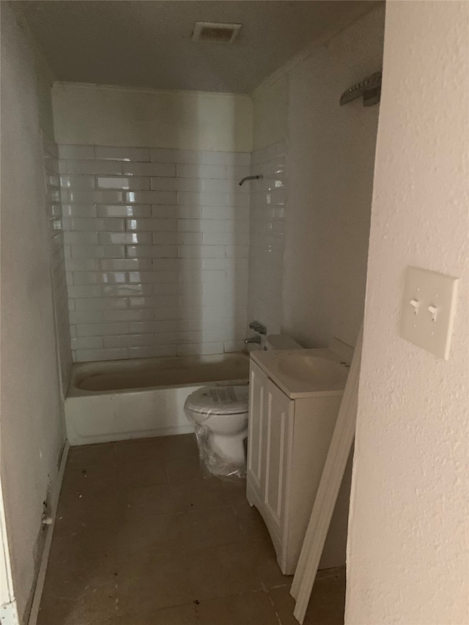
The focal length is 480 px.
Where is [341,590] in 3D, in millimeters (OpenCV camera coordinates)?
(400, 1034, 1786)

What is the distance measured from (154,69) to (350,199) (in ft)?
4.79

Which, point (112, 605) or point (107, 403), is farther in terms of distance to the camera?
point (107, 403)

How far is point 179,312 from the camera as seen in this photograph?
140 inches

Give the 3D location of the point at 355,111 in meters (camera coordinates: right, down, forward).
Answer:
(0.49, -0.82, 1.95)

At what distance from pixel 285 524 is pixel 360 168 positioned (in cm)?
142

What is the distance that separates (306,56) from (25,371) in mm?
1933

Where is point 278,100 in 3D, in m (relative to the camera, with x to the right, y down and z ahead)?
(0.25, -1.24, 2.80)

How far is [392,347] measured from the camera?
83 centimetres

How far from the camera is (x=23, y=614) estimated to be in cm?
154

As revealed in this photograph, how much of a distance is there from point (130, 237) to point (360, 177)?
1889mm

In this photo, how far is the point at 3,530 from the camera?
135cm

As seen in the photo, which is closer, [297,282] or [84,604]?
[84,604]

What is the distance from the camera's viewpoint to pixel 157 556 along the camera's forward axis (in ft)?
6.38

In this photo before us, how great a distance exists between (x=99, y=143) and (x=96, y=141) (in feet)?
0.07

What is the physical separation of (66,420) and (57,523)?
2.36 feet

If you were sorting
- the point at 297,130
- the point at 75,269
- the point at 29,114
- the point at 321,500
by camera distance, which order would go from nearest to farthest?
the point at 321,500 → the point at 29,114 → the point at 297,130 → the point at 75,269

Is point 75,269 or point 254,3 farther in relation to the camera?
point 75,269

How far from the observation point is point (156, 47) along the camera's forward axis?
234cm

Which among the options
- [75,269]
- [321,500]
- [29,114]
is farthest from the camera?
[75,269]

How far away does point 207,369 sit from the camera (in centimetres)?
352

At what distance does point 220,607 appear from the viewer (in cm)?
171

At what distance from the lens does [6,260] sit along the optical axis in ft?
4.92
